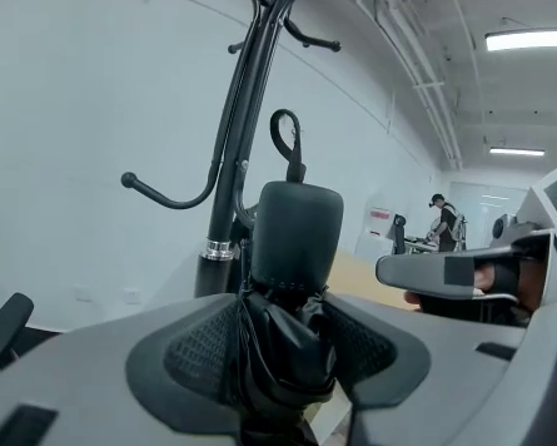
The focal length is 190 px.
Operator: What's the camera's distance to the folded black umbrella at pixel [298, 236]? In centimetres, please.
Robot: 9.5
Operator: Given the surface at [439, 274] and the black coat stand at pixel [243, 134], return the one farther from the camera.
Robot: black coat stand at pixel [243, 134]
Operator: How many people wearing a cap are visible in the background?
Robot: One
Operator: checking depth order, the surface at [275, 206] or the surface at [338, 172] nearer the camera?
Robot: surface at [275, 206]
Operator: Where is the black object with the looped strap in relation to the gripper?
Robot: Between the gripper's jaws
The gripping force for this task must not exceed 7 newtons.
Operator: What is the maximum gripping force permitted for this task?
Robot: The maximum permitted gripping force is 7 newtons.
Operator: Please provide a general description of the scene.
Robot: The photo shows an indoor space with pale walls, exposed ceiling pipes and bright ceiling lights. In the foreground, a gripper is at a dark, folded item with a looped strap, and a black stand with curved hooks rises behind it. Further back, a figure in dark clothing and a cap is visible.
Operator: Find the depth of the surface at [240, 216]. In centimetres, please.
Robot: 23.4
